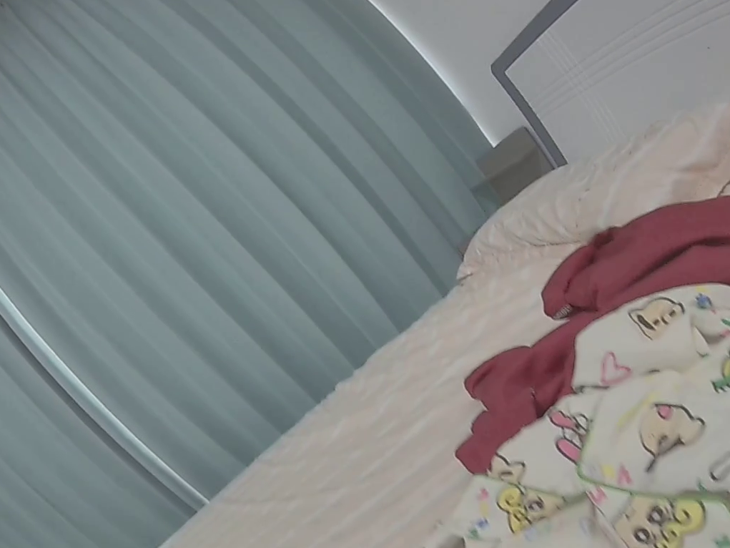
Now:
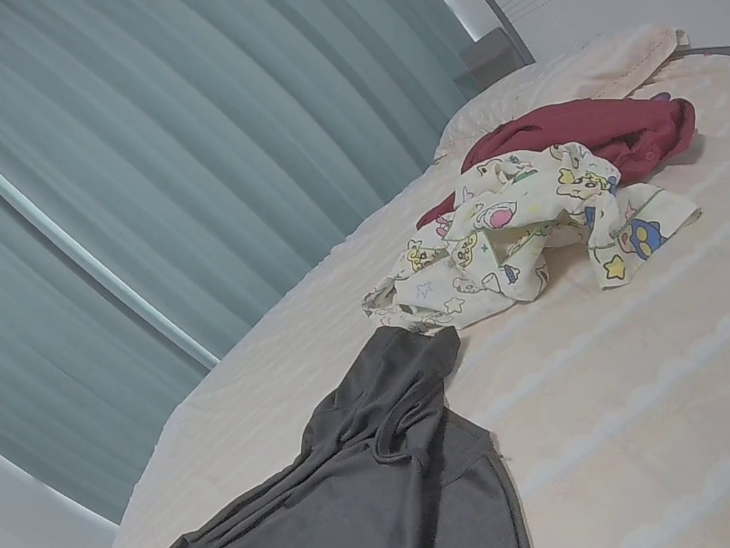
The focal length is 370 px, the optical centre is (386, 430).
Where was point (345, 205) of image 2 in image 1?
[357, 335]
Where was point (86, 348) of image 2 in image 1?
[62, 469]
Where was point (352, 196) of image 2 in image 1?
[365, 324]
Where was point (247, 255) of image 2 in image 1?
[243, 385]
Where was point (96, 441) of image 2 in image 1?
out of view
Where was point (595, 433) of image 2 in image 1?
out of view
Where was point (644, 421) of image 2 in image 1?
out of view
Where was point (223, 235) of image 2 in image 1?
[216, 361]
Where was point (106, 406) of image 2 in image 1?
[82, 535]
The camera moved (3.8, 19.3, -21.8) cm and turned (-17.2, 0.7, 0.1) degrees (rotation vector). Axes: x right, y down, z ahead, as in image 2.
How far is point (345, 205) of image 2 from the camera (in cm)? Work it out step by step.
Match in image 1: (357, 335)
Lens distortion: too large to triangulate
Depth ≈ 138.4 cm
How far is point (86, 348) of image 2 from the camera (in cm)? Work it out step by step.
Match in image 1: (62, 469)
Lens distortion: too large to triangulate
Depth ≈ 150.8 cm
